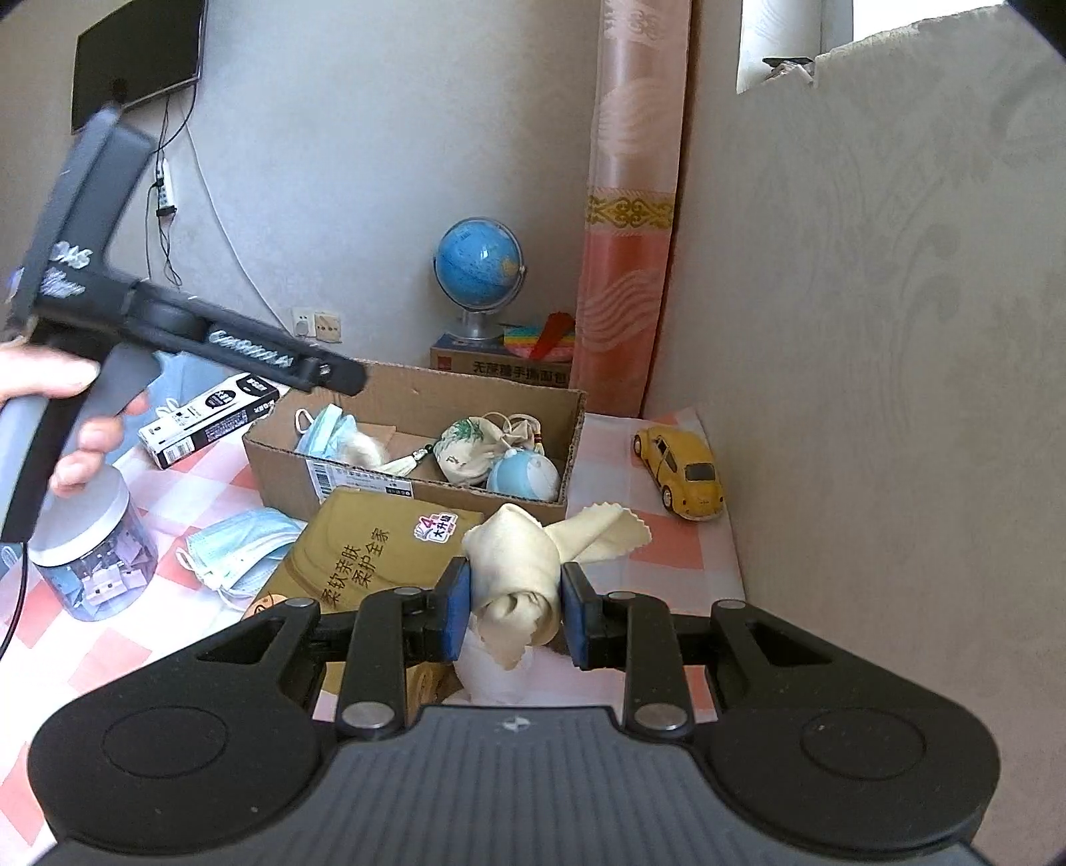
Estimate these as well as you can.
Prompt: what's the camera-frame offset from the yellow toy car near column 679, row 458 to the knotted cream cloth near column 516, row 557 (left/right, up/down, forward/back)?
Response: 12.5cm to the left, 2.5cm down, 24.8cm back

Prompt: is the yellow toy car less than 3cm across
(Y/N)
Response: N

